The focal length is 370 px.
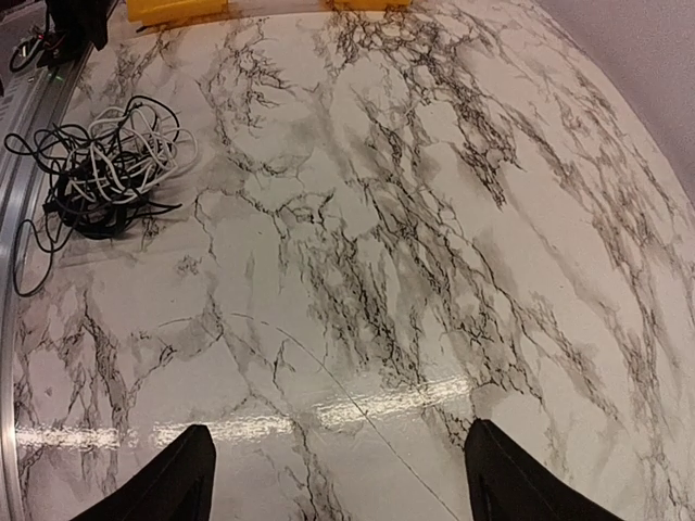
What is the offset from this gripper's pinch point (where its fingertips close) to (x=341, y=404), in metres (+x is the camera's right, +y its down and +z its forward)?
(0.001, 0.033, 0.113)

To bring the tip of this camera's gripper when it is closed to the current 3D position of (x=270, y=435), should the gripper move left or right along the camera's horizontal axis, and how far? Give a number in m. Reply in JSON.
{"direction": "left", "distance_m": 0.039}

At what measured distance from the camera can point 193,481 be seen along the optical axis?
7.8cm

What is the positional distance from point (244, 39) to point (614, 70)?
534mm

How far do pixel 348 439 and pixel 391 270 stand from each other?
0.363ft

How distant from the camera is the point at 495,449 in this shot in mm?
76

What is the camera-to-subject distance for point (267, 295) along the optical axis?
0.23m

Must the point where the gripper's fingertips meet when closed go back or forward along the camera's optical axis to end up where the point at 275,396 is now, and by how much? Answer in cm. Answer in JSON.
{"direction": "forward", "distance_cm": 11.1}

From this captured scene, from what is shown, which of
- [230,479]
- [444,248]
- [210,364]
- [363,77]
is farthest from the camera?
[363,77]

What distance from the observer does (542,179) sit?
298 mm

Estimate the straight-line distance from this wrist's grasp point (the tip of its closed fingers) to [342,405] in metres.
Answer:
0.12

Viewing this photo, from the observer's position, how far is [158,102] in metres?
0.30

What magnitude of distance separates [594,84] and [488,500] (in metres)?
0.54

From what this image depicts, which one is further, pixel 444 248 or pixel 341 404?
pixel 444 248

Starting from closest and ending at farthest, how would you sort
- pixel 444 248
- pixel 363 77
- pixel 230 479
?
pixel 230 479 → pixel 444 248 → pixel 363 77

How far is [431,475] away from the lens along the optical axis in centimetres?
19.0

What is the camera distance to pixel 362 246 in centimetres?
25.2

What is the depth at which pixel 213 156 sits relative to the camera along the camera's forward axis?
276 mm

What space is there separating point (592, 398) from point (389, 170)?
23.3 centimetres

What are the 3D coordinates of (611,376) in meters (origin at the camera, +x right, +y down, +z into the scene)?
(0.208, 0.090, 0.223)

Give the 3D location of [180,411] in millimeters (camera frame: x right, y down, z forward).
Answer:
(-93, 91, 194)

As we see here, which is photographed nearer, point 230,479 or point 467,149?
point 230,479

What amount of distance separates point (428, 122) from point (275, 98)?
138 mm

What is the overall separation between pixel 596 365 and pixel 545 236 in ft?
0.36

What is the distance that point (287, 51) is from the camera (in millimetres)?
345

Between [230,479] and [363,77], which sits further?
[363,77]

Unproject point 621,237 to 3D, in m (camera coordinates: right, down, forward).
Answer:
(0.265, -0.019, 0.281)
